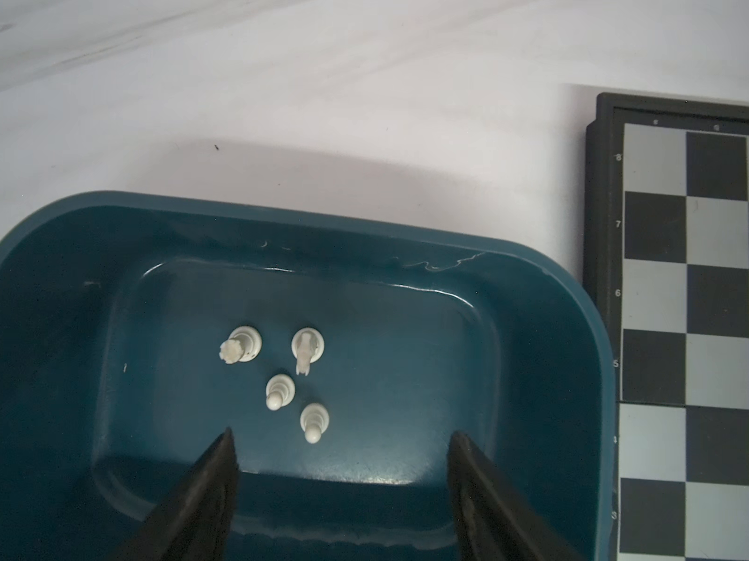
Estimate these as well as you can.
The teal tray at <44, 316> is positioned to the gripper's left.
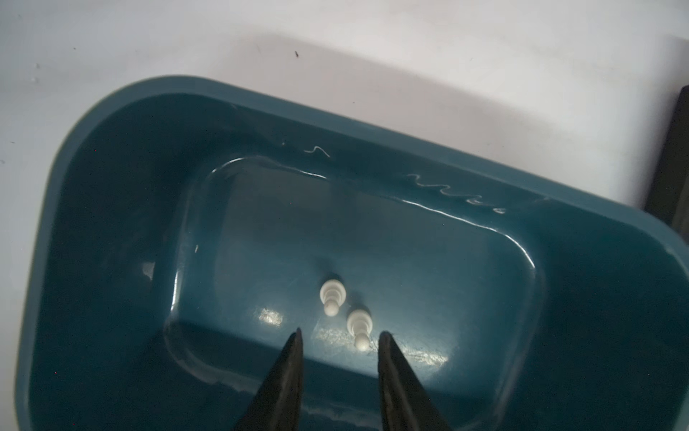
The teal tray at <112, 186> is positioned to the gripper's left.
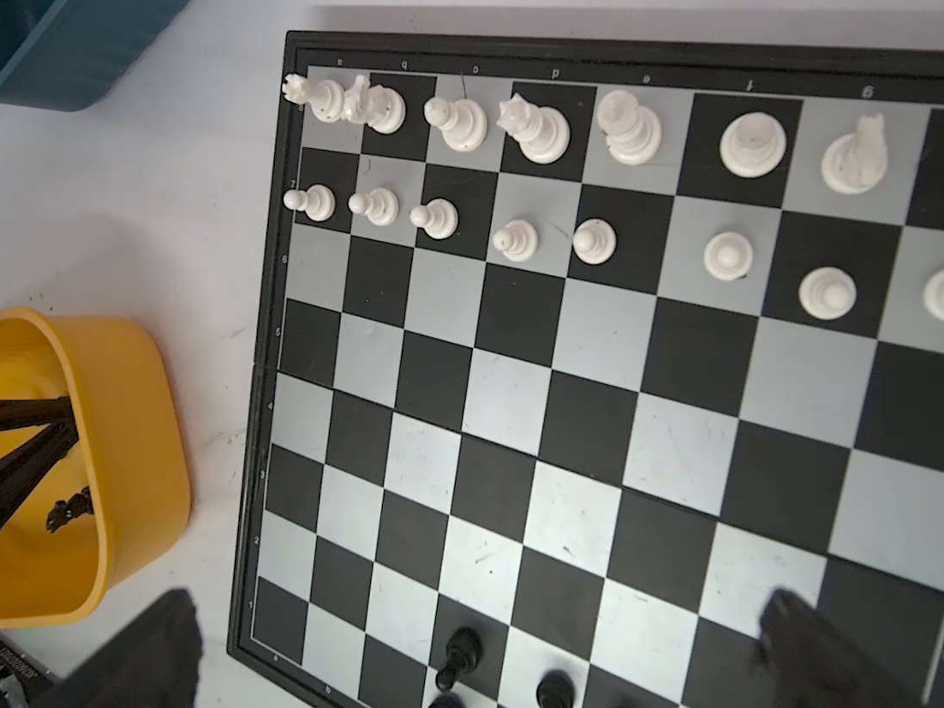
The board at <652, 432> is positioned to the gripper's right.
